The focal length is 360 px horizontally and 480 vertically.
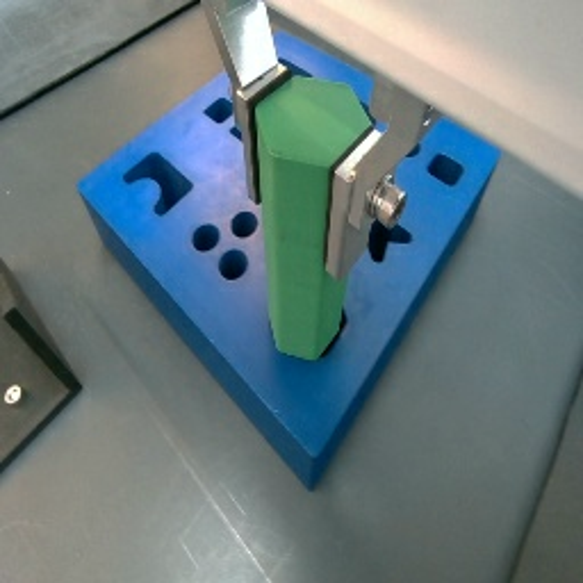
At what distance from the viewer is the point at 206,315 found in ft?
0.677

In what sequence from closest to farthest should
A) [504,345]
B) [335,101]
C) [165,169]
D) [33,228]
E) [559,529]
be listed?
[335,101]
[559,529]
[504,345]
[165,169]
[33,228]

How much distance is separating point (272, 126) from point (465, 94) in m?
0.067

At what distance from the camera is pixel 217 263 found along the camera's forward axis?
22.3cm

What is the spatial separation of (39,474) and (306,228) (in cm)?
20.7

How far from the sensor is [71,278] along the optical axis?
283mm

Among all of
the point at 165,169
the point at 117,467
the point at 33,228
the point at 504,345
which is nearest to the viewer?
the point at 117,467

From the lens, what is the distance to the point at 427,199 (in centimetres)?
24.5

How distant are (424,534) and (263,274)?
0.145 metres

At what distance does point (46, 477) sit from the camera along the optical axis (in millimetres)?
216

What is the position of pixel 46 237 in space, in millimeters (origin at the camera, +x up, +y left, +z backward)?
(35, 206, -304)

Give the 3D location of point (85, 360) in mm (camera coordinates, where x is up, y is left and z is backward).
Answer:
(-37, 142, -250)

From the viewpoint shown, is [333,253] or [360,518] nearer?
[333,253]

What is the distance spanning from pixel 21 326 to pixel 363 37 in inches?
7.96

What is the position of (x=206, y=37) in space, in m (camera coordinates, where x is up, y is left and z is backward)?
(0.245, 0.101, -0.454)

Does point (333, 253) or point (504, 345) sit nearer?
point (333, 253)

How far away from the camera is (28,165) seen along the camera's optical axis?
0.348 meters

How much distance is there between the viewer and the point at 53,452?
222 millimetres

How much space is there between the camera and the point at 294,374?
18.9 centimetres

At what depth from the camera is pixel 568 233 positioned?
0.294 metres

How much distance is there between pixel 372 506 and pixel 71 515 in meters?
0.175

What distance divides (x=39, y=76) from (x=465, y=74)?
1.572 ft

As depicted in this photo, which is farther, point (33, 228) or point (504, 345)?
point (33, 228)
